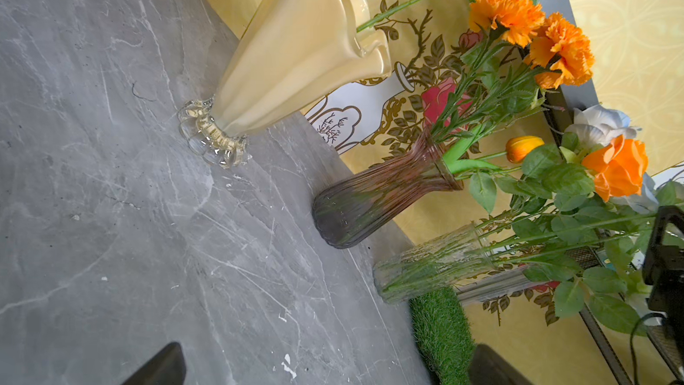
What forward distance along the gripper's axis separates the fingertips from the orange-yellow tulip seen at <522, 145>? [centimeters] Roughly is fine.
31

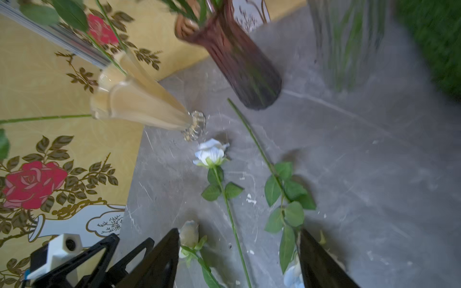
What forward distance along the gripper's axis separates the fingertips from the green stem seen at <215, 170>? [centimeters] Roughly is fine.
26

